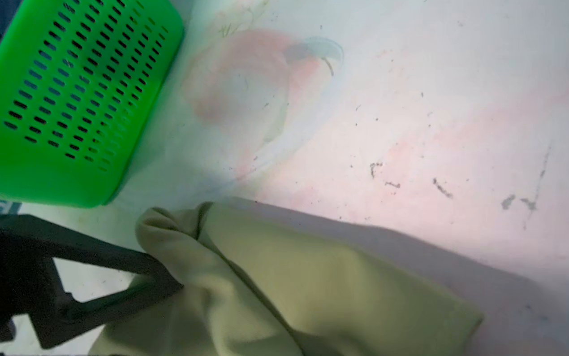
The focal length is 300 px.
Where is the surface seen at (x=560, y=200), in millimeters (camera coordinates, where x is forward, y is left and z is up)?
(81, -83, -6)

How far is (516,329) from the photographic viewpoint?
7.5 centimetres

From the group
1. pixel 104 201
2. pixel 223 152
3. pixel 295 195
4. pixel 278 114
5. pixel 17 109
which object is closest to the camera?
pixel 295 195

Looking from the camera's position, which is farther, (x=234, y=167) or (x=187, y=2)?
(x=187, y=2)

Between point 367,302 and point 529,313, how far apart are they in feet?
0.16

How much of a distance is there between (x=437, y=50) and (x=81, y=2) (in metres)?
0.26

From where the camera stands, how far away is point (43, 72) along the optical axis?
0.25m

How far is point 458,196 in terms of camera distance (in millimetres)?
101

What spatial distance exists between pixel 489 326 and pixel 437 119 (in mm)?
75

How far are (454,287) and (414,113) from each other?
0.07 meters

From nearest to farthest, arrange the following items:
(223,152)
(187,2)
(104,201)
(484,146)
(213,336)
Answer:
(484,146), (213,336), (223,152), (104,201), (187,2)

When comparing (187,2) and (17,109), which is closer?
(17,109)

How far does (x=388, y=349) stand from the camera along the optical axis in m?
0.09

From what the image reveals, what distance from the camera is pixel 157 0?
30.8 cm

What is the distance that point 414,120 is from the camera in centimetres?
12.5

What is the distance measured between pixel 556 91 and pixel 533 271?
58mm

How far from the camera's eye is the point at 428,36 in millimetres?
138

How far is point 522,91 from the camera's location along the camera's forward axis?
3.98 inches

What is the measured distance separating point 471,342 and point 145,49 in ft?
1.05

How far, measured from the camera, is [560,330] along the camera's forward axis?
2.70 inches

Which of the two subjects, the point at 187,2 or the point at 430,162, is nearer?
the point at 430,162

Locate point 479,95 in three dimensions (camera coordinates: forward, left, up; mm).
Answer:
(111, -75, 29)

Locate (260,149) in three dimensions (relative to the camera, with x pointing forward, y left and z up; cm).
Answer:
(18.9, 1.3, 1.5)
